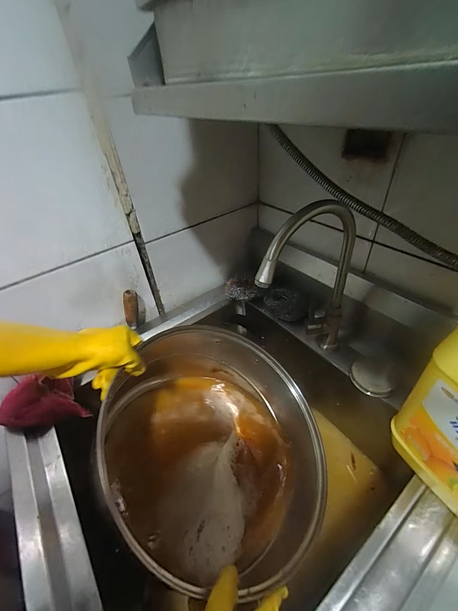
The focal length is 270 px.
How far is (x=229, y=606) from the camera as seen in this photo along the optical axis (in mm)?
295

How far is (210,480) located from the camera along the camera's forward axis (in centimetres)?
56.6

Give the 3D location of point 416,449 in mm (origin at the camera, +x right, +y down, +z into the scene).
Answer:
(257, 198, 377)

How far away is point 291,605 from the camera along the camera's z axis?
456mm

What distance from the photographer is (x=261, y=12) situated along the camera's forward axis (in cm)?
20.0

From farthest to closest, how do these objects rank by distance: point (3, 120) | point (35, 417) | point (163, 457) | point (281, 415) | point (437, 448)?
1. point (281, 415)
2. point (163, 457)
3. point (35, 417)
4. point (3, 120)
5. point (437, 448)

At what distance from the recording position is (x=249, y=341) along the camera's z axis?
0.624 m

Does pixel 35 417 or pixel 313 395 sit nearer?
pixel 35 417

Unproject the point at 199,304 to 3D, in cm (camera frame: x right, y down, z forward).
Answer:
(-8.0, -0.4, 73.1)

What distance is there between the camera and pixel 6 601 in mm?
576

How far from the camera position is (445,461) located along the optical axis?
0.338 m

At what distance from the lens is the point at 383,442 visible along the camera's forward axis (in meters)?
0.592

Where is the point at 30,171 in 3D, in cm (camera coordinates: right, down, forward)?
(-30.6, -20.7, 42.3)

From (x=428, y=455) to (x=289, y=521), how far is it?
276 millimetres

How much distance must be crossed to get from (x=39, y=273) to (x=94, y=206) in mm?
159

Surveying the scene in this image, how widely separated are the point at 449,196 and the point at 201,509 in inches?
28.47

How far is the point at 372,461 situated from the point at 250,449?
0.906 ft

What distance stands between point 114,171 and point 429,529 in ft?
2.368

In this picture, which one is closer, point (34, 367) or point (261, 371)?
point (34, 367)

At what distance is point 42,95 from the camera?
390 millimetres

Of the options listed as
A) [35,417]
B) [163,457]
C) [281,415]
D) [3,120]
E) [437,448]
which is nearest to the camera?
[437,448]

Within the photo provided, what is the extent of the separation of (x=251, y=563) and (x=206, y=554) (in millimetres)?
76
